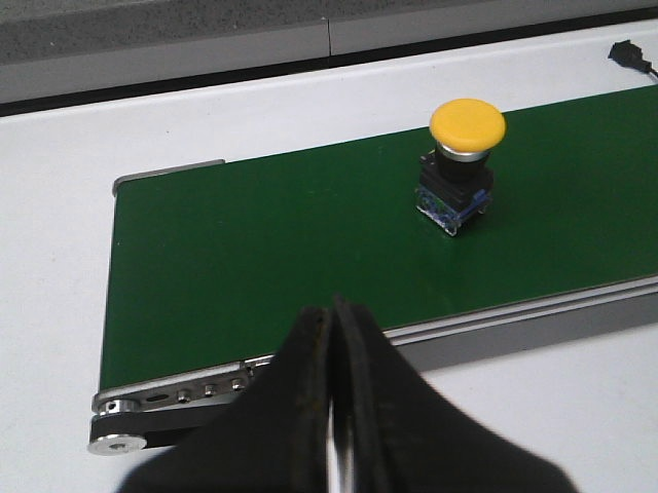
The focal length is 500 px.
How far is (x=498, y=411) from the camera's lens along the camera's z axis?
1.034ft

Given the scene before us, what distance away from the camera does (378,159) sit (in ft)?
1.16

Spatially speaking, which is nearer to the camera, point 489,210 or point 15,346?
point 489,210

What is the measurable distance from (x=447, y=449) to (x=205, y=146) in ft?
1.45

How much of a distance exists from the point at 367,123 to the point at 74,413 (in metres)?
0.33

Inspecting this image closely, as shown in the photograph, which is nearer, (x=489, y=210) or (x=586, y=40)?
(x=489, y=210)

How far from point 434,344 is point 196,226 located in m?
0.17

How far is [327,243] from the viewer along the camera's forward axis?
0.31 metres

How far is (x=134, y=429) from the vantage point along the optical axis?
252 mm

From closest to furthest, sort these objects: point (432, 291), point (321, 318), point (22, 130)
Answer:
point (321, 318), point (432, 291), point (22, 130)

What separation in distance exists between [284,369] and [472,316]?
0.22 metres

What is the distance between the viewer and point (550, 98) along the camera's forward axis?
1.592 feet

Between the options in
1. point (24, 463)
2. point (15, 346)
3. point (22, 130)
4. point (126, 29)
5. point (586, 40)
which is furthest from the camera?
point (586, 40)

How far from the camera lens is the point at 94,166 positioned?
462 millimetres

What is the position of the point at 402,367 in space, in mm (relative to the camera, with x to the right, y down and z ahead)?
(12, 24, 84)

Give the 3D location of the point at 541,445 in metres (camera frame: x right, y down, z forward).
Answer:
(0.125, 0.131, 0.302)

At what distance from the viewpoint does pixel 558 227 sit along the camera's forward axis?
1.015 feet

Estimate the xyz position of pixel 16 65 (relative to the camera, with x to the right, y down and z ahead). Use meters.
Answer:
(-0.296, -0.150, 0.480)

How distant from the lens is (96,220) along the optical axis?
422mm

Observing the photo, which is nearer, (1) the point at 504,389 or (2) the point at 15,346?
(1) the point at 504,389

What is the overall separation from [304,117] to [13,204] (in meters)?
0.27

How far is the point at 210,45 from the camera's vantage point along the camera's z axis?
0.50 m

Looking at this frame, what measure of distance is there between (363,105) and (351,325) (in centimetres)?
41.8
